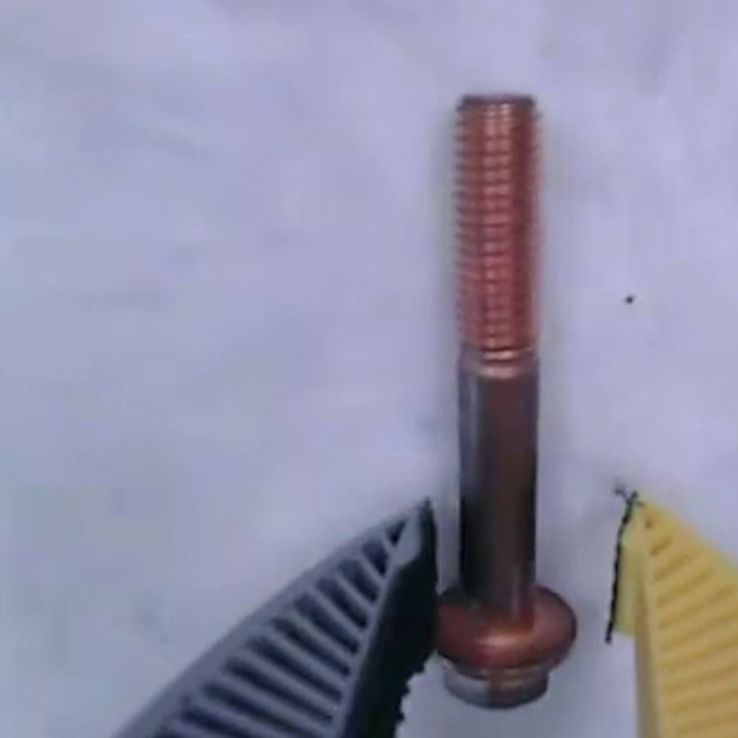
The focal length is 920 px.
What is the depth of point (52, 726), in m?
0.145
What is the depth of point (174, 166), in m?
0.116
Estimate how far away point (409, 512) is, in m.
0.131
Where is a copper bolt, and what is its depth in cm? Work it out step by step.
Location: (497, 389)
Endpoints: (505, 95), (505, 708)
Size in pixels = 708 - 95 = 613 px
True size: about 7.9 cm
Depth = focal length * true size / size in pixels = 920 * 7.9 / 613 = 11.9 cm
